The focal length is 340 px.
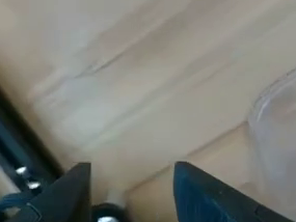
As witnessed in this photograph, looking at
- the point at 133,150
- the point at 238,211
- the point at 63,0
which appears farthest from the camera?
the point at 133,150

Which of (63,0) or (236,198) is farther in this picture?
(63,0)

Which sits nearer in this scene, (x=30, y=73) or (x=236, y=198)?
(x=236, y=198)

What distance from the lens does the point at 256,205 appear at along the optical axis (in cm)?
7.8

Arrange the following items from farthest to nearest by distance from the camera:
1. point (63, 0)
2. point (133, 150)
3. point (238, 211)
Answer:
point (133, 150), point (63, 0), point (238, 211)

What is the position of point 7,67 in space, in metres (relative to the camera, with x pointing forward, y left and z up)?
(0.182, 0.079, 0.024)

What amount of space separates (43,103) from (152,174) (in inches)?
2.92

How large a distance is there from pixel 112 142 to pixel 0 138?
0.06 metres

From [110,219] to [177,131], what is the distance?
5.9 centimetres

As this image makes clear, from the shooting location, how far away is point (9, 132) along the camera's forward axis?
0.18 metres

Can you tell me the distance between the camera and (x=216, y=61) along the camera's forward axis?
171 mm

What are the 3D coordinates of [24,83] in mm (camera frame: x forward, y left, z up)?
(184, 70, 16)

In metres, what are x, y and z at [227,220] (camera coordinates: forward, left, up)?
(0.072, -0.016, -0.023)

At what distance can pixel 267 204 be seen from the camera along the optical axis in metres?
0.19

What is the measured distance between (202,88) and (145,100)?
0.03 metres

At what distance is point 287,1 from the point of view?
0.16m

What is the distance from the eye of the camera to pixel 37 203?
72 millimetres

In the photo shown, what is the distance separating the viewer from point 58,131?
191 millimetres

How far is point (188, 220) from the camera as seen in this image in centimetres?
9.4

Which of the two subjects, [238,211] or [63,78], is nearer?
[238,211]

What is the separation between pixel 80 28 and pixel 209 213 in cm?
12.3

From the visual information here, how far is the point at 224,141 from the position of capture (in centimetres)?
18.2

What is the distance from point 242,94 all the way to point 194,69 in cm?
2.7
